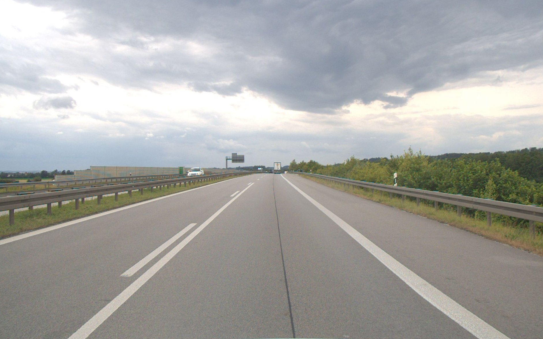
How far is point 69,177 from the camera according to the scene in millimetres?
54240

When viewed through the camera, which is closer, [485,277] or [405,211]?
[485,277]

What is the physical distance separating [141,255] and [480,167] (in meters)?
18.2

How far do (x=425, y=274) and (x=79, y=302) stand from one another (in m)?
4.64

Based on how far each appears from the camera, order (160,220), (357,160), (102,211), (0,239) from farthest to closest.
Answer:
(357,160) > (102,211) > (160,220) > (0,239)

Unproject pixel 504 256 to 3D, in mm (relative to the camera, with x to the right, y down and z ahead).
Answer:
(4095, 1470, 8197)

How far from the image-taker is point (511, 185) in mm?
20958

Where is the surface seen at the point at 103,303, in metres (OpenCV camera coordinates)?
(-1.88, 1.43, 5.27)

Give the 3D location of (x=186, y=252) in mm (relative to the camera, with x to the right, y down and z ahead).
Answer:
(-1523, 1420, 8432)

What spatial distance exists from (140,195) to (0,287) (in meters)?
17.8

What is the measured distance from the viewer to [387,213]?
15.9 meters

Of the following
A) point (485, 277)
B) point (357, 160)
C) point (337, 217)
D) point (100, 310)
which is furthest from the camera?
point (357, 160)

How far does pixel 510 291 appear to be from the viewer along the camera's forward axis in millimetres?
5927

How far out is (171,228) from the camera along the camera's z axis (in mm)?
11698

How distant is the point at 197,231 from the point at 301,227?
2.68 metres

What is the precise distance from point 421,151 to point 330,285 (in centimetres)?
2611

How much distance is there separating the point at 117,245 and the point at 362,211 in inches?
391

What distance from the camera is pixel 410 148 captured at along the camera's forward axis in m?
30.0

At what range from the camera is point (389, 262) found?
303 inches

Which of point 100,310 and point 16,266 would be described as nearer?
point 100,310

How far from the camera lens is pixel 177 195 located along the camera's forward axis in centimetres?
2466

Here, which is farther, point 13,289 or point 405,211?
point 405,211

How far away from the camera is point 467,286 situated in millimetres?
6160
